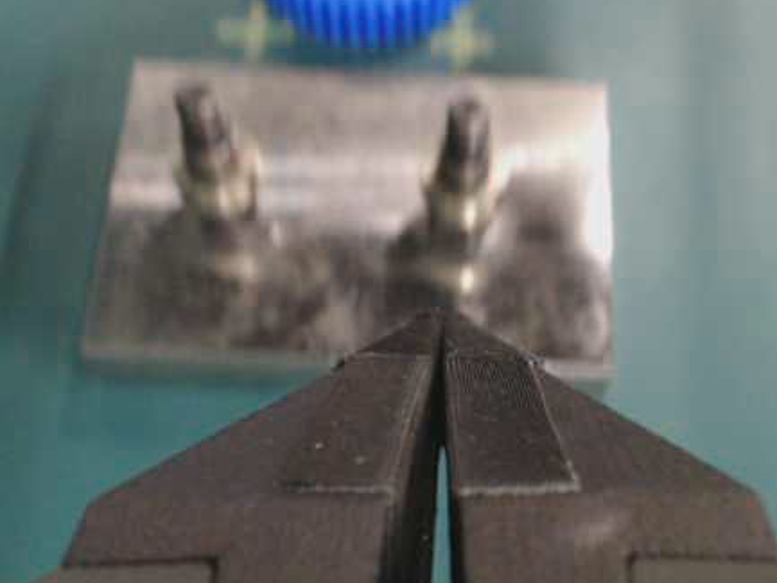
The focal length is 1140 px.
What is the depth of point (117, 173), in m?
0.337
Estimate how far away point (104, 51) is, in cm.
38.3
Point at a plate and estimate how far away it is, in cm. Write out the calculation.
Pixel: (361, 101)
Endpoints: (106, 206), (612, 237)
Size in the image = sqrt((612 - 106)**2 + (237 - 206)**2) = 507 px
Actual size ~ 14.8 cm
Depth = focal length * actual size / size in the image = 1140 * 14.8 / 507 = 33.3 cm
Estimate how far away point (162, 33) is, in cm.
38.7
